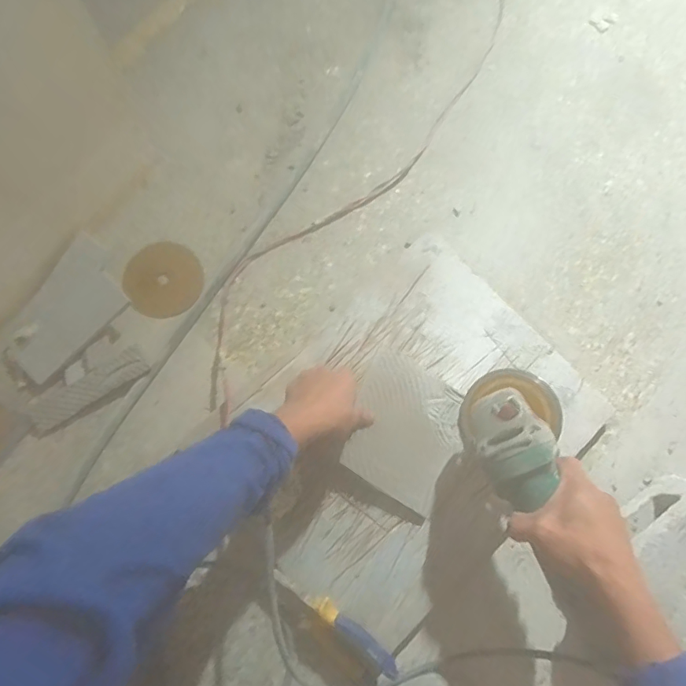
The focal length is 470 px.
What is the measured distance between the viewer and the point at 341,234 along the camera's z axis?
0.663m

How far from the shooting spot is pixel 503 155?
2.322 feet

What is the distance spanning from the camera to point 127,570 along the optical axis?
0.903 ft

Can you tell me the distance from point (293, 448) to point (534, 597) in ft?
1.265

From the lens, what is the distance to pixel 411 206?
68.1cm

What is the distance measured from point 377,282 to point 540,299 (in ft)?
0.752

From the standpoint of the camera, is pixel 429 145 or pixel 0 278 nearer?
pixel 0 278

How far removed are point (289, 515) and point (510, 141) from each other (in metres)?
0.614

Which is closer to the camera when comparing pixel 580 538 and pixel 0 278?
pixel 580 538

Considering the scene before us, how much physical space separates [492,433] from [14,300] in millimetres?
576

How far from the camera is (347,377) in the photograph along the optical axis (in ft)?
1.697

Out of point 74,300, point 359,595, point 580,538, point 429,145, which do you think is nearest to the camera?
point 580,538

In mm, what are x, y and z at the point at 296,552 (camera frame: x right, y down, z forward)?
(-53, 236, 534)

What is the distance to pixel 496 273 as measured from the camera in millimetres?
654

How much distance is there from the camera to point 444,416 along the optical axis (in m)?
0.572

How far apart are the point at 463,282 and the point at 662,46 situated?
22.55 inches

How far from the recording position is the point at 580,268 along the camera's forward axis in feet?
2.199

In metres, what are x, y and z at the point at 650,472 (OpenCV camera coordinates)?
(0.390, 0.164, 0.602)

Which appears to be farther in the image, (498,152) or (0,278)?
(498,152)

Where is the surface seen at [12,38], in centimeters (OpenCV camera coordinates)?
(-25.4, -23.4, 36.5)

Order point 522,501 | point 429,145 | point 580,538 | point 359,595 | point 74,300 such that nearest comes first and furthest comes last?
point 580,538
point 522,501
point 359,595
point 74,300
point 429,145

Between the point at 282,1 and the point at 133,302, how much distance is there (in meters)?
0.548

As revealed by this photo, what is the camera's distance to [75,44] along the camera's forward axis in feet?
1.441
